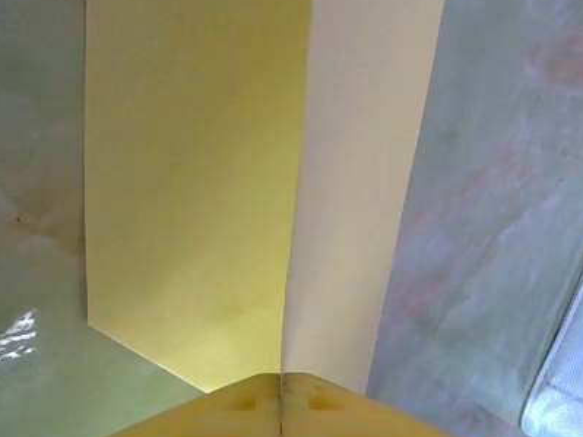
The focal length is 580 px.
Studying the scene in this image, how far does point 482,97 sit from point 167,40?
0.138 metres

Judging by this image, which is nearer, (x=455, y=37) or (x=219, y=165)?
(x=219, y=165)

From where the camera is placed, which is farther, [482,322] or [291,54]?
[482,322]

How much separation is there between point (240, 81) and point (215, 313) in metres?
0.037

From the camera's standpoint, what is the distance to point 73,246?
0.094 m

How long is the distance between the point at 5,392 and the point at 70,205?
0.033 m

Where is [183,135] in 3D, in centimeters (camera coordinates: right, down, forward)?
(-1.5, -1.2, 8.1)

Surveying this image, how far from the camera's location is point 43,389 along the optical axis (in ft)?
0.327

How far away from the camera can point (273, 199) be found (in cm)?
8.0

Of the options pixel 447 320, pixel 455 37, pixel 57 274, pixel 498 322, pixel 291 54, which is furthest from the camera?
pixel 498 322

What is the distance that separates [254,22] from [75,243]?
0.048 m

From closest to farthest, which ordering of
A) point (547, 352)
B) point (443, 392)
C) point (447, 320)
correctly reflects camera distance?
1. point (447, 320)
2. point (443, 392)
3. point (547, 352)

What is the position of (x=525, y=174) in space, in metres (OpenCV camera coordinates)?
(0.100, -0.019, 0.246)

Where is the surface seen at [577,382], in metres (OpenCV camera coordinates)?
(0.194, 0.111, 0.399)

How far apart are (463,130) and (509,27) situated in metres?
0.036

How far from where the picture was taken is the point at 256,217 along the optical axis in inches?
3.23

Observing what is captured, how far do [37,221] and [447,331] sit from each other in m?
0.193

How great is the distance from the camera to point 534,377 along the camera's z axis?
1.344 ft

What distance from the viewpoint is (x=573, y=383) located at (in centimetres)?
40.1

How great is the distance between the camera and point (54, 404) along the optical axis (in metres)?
0.103

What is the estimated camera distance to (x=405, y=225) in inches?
7.08

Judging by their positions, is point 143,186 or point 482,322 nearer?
point 143,186

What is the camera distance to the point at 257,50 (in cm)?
7.3
